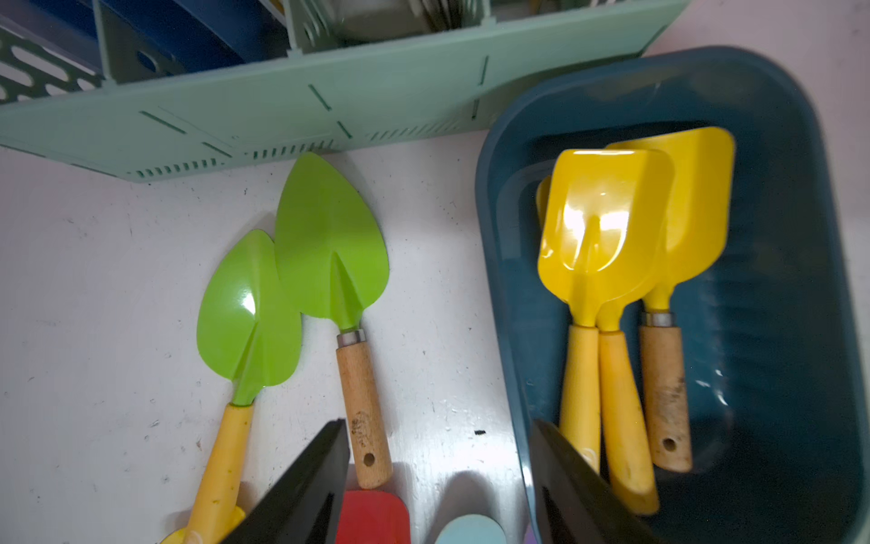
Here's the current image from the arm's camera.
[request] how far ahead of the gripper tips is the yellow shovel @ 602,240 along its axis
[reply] 0.11 m
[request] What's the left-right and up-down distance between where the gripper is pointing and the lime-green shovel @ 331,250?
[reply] left: 0.07 m; up: 0.00 m
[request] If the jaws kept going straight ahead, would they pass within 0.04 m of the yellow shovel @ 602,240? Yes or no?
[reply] no
